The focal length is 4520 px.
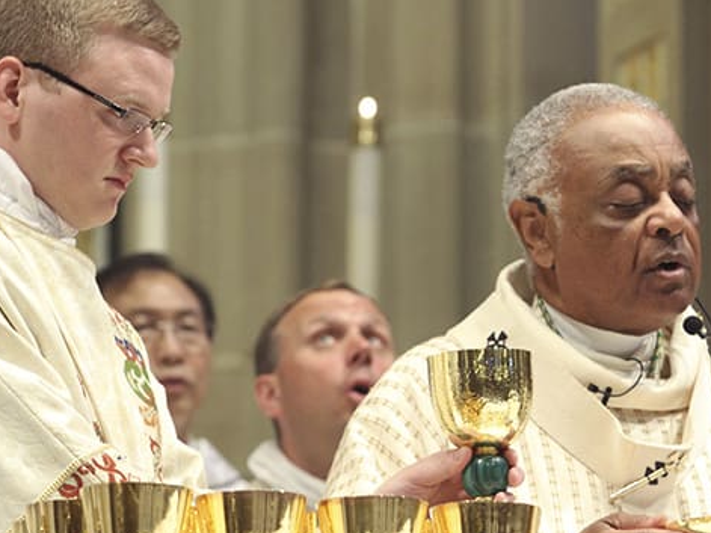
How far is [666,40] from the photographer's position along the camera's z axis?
16198 mm

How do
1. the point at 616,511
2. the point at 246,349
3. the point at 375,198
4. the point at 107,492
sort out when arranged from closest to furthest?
the point at 107,492, the point at 616,511, the point at 375,198, the point at 246,349

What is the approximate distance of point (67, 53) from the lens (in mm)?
8088

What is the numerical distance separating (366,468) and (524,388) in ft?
5.12

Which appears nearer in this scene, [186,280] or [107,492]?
[107,492]

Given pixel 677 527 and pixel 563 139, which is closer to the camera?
pixel 677 527

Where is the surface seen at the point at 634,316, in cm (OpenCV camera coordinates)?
(56, 10, 911)

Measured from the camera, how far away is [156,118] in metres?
8.11

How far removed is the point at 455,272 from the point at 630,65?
1.63 metres

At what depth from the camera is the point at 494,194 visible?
15.2m

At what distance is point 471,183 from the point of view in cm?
1534

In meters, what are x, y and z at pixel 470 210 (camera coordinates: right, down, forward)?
(0.39, -0.19, 15.25)

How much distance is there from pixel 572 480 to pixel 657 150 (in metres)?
0.69

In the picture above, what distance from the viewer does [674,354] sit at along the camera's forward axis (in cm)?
930

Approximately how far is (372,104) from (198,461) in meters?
3.78

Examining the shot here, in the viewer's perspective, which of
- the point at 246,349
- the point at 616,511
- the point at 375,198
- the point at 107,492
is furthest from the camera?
the point at 246,349

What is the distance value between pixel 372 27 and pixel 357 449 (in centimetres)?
687

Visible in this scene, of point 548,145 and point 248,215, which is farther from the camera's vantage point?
point 248,215

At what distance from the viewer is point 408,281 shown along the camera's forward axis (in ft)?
49.5

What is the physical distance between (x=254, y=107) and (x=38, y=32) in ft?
24.4

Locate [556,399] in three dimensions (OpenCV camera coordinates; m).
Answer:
(0.40, 0.27, 9.07)

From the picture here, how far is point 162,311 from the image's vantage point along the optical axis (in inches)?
501

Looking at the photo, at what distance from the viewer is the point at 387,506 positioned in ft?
20.9
